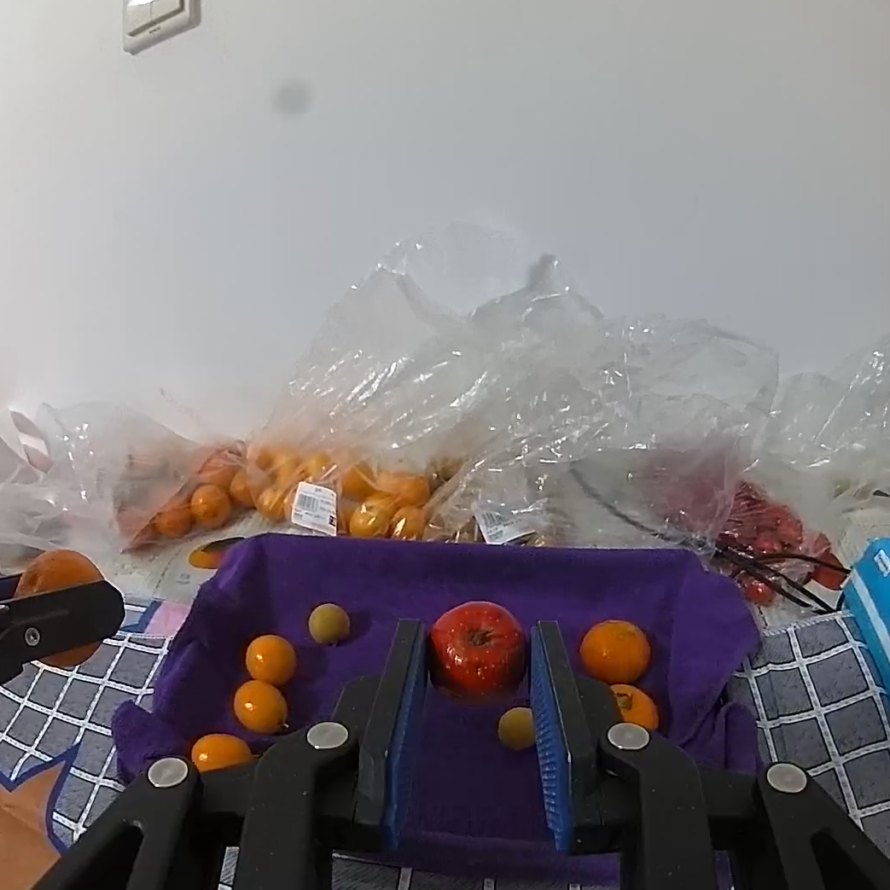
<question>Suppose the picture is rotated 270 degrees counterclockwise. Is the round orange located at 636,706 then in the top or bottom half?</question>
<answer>bottom</answer>
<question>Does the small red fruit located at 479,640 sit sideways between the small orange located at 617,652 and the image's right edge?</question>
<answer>no</answer>
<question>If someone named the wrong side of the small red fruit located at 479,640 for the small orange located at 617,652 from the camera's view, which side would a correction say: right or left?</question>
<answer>right</answer>
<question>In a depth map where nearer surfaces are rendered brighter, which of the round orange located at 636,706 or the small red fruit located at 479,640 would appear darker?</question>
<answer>the round orange</answer>
